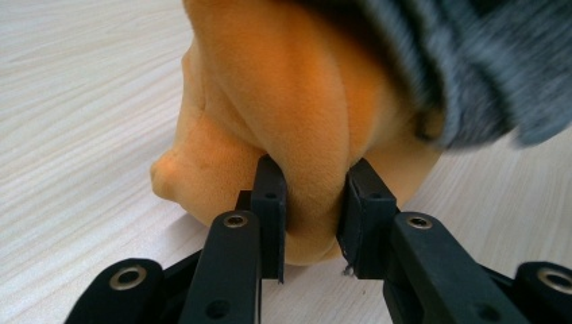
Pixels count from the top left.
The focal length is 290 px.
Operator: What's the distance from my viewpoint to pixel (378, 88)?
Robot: about 9.0 centimeters
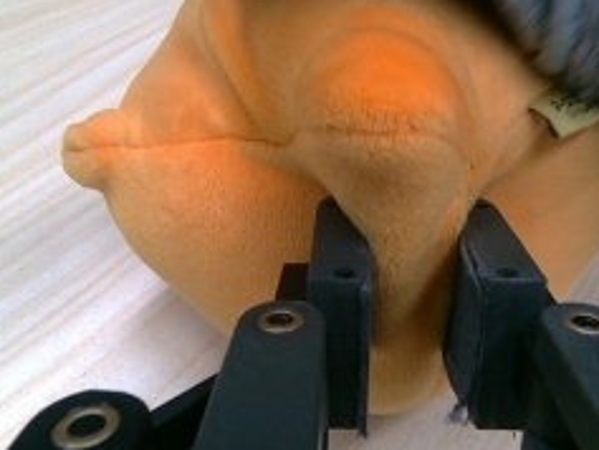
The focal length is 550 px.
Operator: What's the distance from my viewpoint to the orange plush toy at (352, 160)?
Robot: about 7.6 centimeters
